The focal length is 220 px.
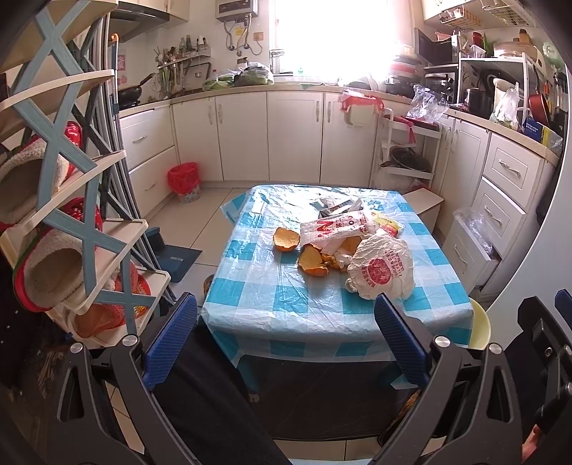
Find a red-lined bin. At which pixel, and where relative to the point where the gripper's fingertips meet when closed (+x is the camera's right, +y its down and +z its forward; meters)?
(183, 181), offset (-0.709, -0.394, 1.279)

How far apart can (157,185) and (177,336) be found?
1538mm

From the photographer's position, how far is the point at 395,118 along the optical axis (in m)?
1.00

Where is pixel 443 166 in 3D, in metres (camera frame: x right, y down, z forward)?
(0.944, -0.394, 1.015)

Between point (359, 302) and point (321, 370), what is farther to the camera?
point (321, 370)

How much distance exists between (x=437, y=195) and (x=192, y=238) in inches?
58.66

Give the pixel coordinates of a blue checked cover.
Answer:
[286,293]

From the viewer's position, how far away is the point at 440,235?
107.5 cm

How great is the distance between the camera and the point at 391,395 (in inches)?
19.67

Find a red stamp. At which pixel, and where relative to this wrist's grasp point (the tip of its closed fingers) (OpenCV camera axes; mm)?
[380, 268], offset (161, 25, 208)

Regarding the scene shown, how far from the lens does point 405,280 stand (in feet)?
1.09

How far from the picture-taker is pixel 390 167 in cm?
115.8

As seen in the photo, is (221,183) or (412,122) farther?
(221,183)

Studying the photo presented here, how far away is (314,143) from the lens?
1.38m

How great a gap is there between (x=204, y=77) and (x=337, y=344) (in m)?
2.06

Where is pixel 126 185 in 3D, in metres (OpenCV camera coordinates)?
(-0.473, -0.142, 0.525)

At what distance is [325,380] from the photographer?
0.57 metres

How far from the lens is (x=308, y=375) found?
59.0cm

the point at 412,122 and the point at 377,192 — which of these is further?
the point at 412,122

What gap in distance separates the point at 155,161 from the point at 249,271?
130.4 centimetres
